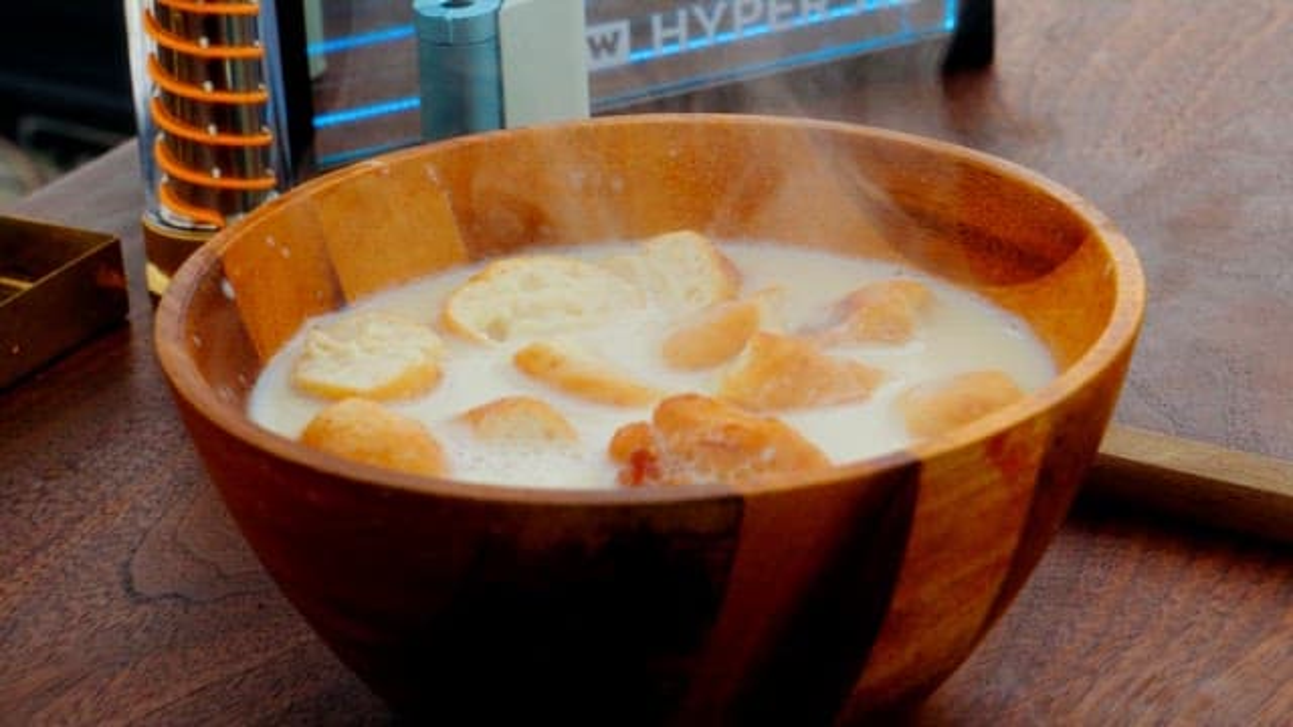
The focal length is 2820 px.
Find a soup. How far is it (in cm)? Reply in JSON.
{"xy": [655, 344], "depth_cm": 56.9}
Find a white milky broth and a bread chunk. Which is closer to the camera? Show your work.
White milky broth: pixel (637, 352), depth ≈ 56.6 cm
Bread chunk: pixel (710, 447), depth ≈ 47.5 cm
Compare the depths: 47.5 < 56.6
Closer to the camera: bread chunk
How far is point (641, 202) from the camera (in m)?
0.609
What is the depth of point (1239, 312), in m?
0.684
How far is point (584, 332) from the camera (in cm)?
58.0
